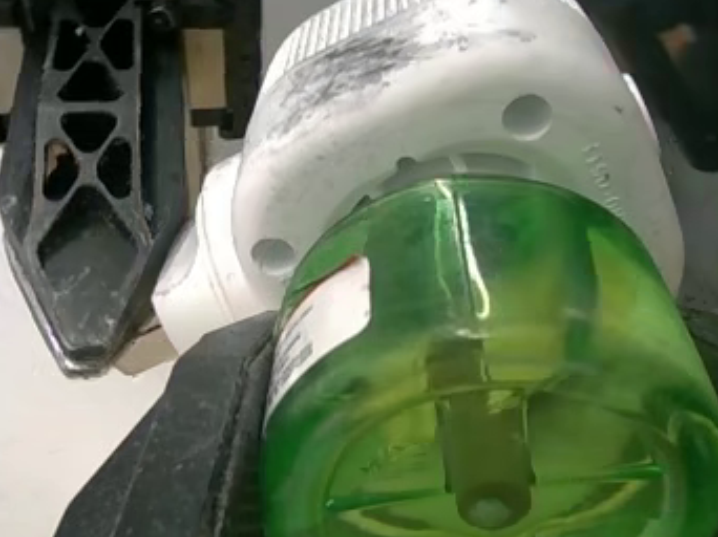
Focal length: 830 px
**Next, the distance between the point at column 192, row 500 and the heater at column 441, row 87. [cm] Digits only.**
4.7

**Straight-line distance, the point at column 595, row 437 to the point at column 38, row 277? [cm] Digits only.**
8.2

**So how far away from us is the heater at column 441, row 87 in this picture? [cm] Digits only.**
8.5

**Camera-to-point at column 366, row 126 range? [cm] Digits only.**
8.8

